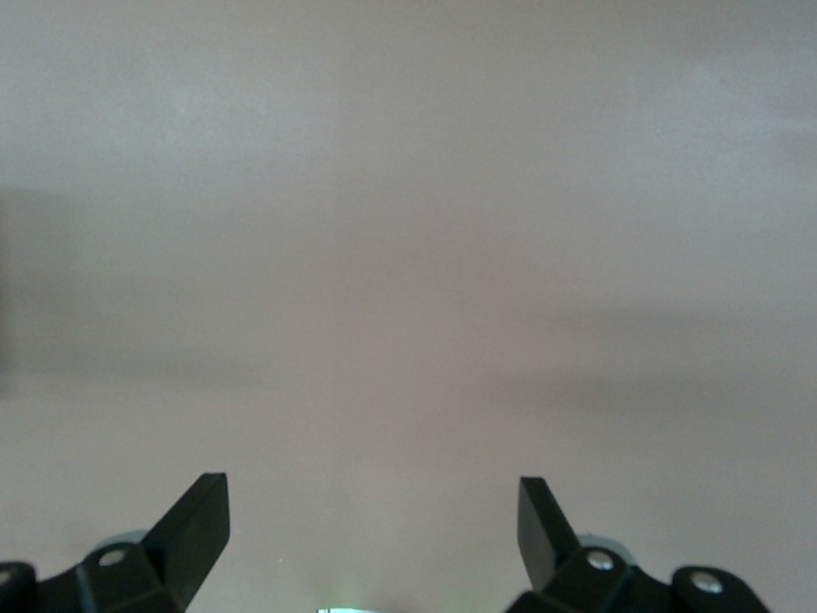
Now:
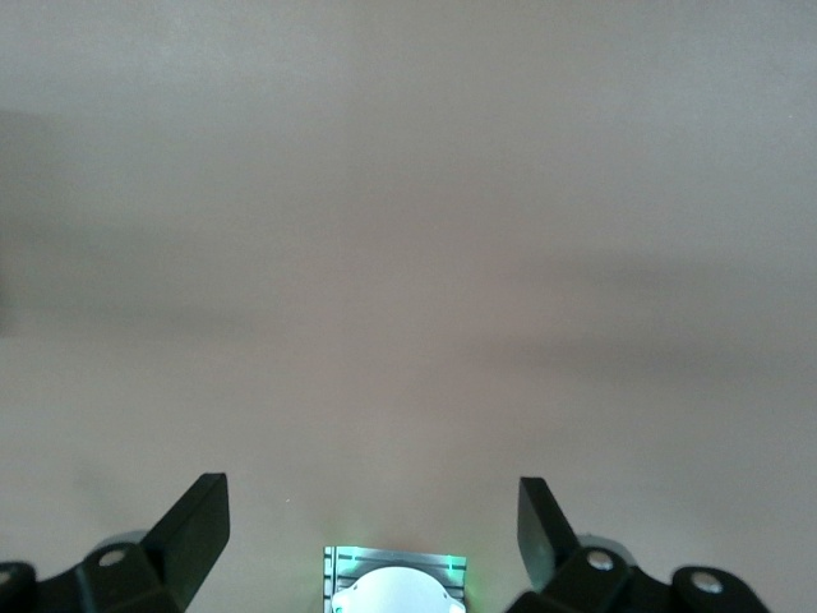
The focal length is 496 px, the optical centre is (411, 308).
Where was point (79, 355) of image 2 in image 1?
[78, 417]
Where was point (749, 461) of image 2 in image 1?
[741, 510]
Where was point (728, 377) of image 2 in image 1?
[710, 425]
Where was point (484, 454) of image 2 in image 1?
[476, 508]
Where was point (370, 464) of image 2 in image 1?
[363, 521]
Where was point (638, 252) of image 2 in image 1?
[614, 306]
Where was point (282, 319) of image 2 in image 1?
[276, 378]
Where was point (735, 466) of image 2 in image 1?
[727, 515]
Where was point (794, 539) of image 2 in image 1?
[796, 592]
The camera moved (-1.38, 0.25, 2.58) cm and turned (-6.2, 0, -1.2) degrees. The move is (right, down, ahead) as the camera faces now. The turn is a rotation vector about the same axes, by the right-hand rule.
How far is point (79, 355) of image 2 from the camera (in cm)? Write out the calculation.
Same point in image 1: (78, 417)
Lens distortion: small
Without the rotation = (78, 417) rotated by (6.2, 0, 1.2) degrees = (82, 355)
Disparity in x = 82 - 79 = 3 px, too small to triangulate
Estimated depth ≈ 58.7 cm
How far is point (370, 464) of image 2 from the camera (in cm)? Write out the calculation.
Same point in image 1: (363, 521)
Lens distortion: small
Without the rotation = (363, 521) rotated by (6.2, 0, 1.2) degrees = (361, 459)
Disparity in x = 361 - 370 = -9 px, too small to triangulate
Estimated depth ≈ 62.4 cm
